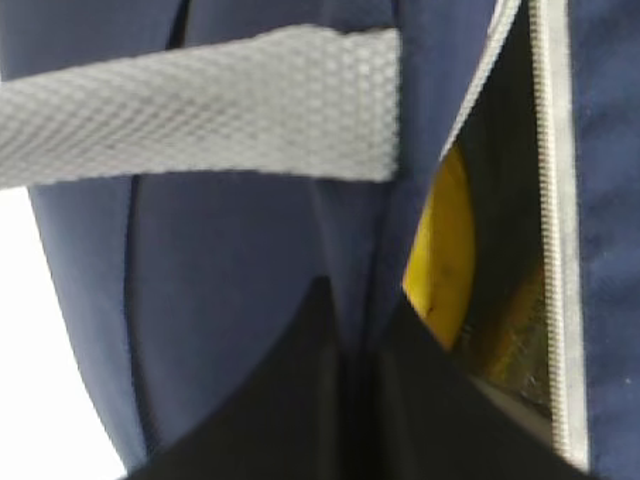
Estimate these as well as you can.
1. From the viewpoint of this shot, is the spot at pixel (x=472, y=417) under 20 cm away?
yes
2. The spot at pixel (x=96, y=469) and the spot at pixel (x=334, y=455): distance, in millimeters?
309 mm
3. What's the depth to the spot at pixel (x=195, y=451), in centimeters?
7 cm
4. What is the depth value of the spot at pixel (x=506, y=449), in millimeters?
70 mm
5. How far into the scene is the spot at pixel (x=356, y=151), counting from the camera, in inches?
4 in
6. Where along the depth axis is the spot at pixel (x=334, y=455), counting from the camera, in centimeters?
7 cm
